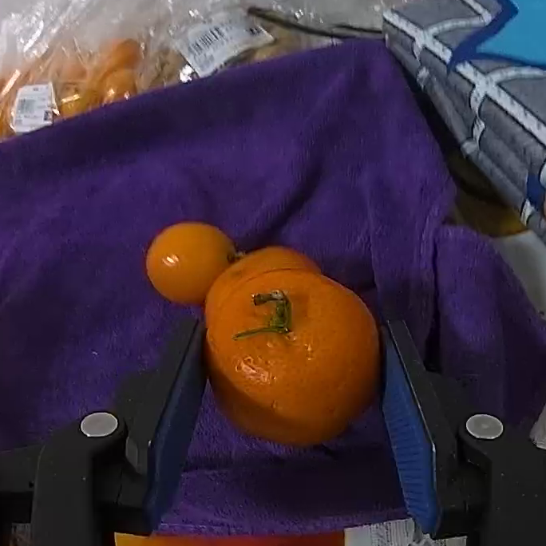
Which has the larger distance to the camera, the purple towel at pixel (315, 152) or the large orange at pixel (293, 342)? the purple towel
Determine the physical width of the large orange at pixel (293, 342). approximately 3.8 cm
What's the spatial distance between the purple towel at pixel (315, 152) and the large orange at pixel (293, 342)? approximately 13.4 cm
